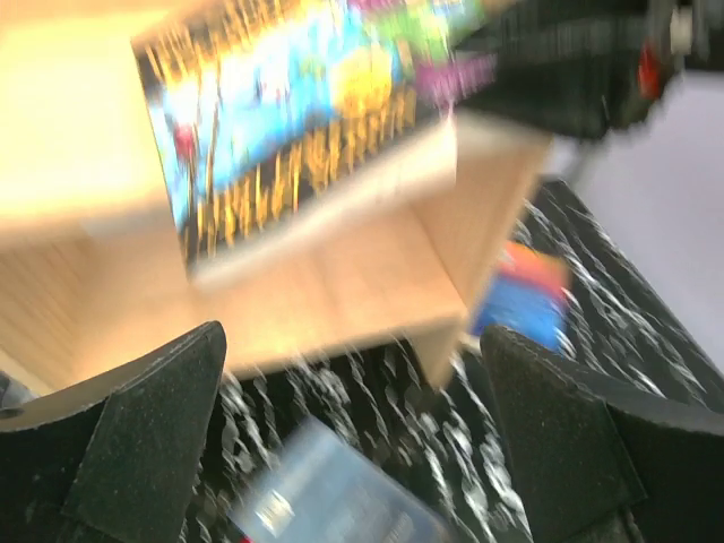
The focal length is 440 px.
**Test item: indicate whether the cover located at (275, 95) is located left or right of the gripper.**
Left

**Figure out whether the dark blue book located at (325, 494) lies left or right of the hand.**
Left

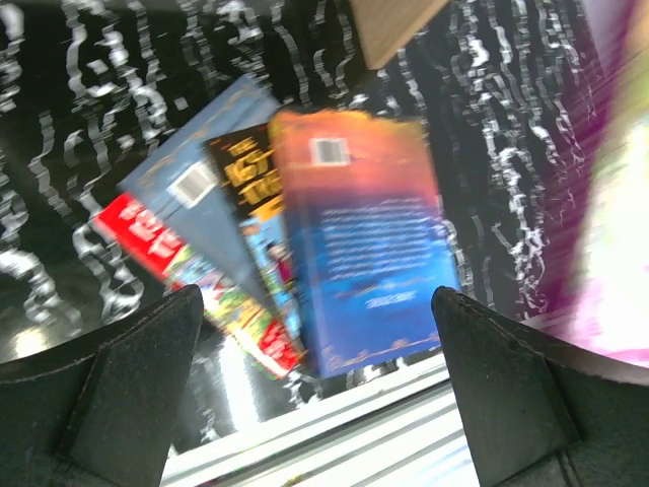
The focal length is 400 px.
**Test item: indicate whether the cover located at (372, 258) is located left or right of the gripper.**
Right

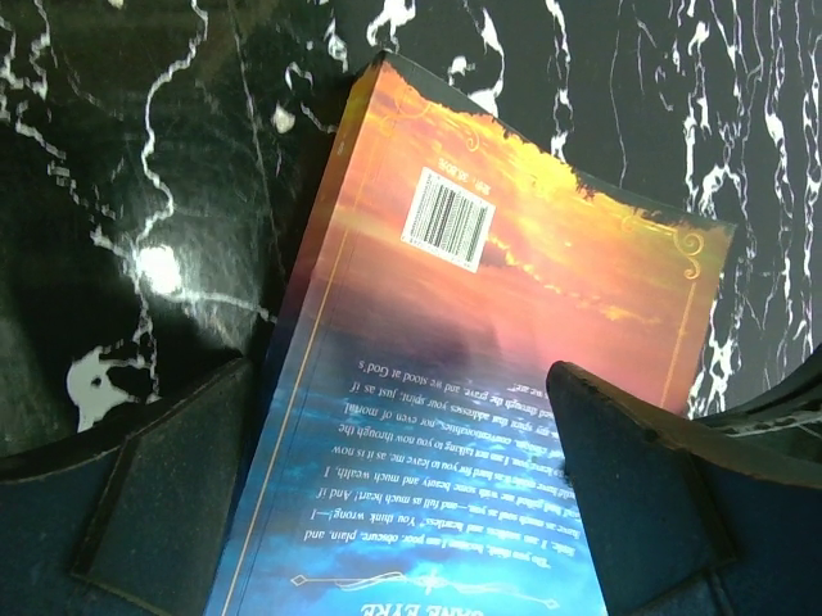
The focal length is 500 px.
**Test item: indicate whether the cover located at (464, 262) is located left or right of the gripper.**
Right

